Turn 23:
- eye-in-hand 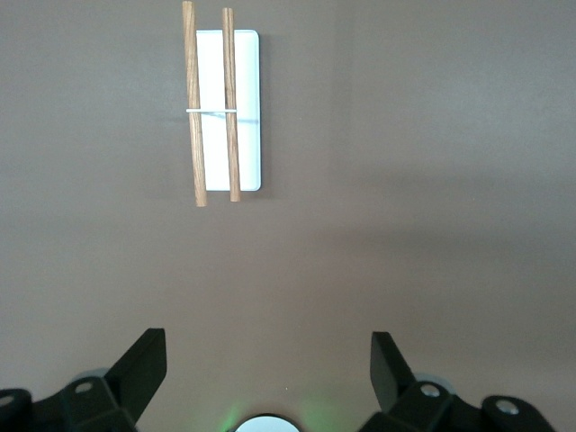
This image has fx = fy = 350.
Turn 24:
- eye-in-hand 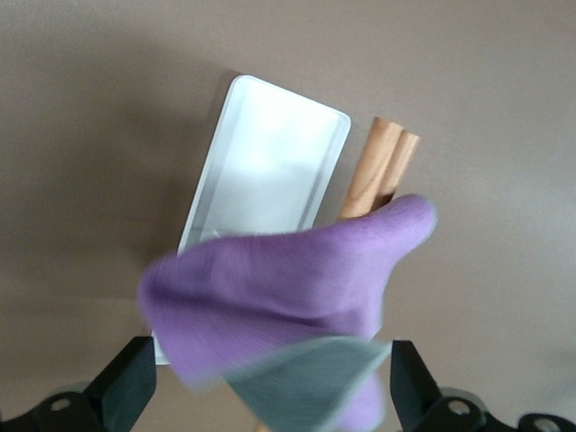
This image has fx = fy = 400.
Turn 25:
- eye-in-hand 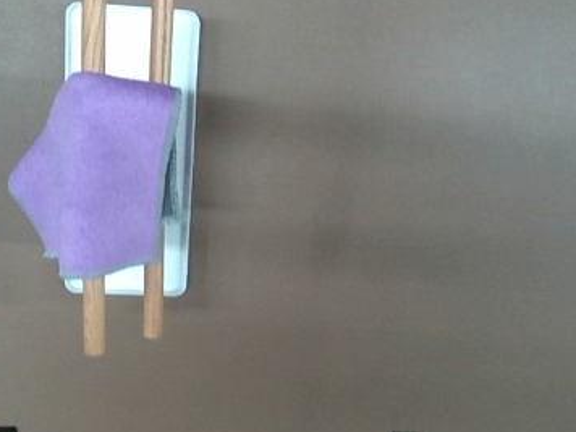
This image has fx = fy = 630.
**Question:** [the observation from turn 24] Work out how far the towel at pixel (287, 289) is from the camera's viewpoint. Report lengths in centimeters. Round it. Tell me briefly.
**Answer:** Approximately 18 centimetres.

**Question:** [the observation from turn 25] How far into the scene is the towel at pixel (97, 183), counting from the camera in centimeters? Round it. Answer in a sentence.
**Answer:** The camera is 39 centimetres from the towel at pixel (97, 183).

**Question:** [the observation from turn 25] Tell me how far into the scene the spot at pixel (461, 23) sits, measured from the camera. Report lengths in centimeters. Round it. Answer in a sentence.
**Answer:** The spot at pixel (461, 23) sits about 54 centimetres away.

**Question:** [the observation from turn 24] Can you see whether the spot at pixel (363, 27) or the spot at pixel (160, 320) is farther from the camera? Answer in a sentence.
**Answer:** The spot at pixel (363, 27) lies farther out.

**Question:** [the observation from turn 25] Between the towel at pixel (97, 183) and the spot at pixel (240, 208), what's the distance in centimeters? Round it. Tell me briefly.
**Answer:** Estimated: 18 centimetres.

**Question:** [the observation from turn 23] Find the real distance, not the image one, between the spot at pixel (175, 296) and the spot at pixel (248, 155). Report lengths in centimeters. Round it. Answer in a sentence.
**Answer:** That's roughly 29 centimetres.

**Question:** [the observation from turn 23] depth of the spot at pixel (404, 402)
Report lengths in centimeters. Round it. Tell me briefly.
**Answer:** Roughly 10 centimetres from the viewpoint.

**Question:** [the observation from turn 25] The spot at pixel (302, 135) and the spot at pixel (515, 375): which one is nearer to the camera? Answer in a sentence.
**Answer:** The nearer one is the spot at pixel (302, 135).

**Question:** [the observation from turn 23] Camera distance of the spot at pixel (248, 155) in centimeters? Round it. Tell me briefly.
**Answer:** About 56 centimetres from the camera.

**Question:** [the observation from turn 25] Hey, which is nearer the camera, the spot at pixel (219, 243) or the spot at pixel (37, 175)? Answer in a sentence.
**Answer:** The spot at pixel (37, 175) is closer to the camera.

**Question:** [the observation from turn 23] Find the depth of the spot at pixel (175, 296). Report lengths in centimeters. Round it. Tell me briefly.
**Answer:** About 63 centimetres from the camera.

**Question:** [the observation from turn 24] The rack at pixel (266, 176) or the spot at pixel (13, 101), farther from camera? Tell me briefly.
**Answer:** the rack at pixel (266, 176)

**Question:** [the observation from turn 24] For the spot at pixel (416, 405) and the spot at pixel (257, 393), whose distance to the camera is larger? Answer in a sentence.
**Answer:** The spot at pixel (257, 393) is deeper.

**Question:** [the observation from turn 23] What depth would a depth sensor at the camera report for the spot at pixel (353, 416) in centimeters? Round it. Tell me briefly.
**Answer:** 68 centimetres or so.

